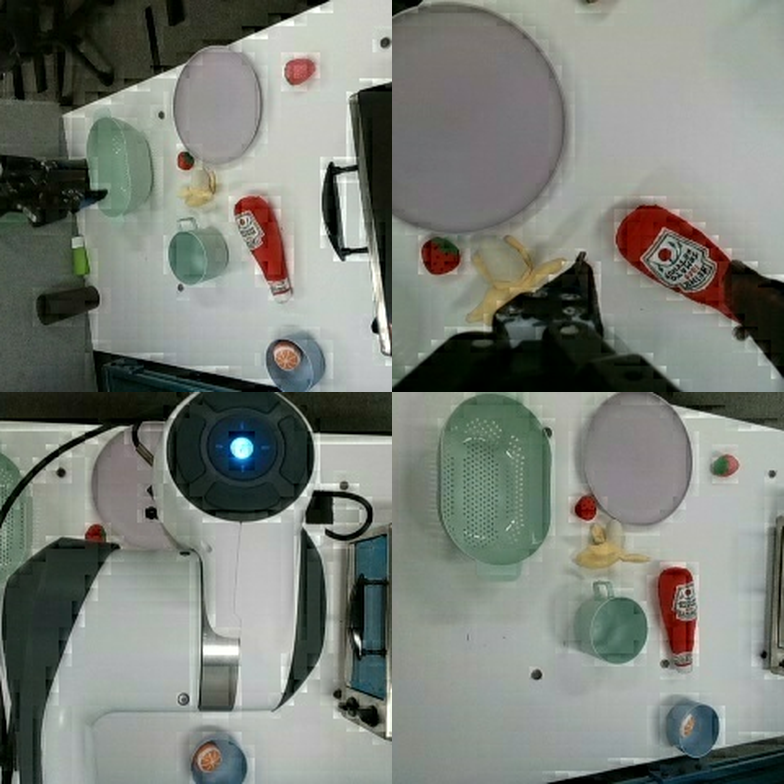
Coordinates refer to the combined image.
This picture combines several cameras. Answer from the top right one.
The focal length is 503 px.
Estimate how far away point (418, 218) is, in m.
0.522
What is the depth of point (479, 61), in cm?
51.7
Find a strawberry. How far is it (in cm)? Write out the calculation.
Pixel: (440, 254)
Endpoints: (420, 256), (461, 256)
Span in pixels = 461 - 420 = 41 px
Actual span ≈ 4.4 cm
Distance = focal length · actual span / span in pixels = 503 · 4.4 / 41 = 54.0 cm
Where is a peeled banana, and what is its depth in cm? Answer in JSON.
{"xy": [510, 273], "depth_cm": 54.9}
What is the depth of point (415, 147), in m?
0.521
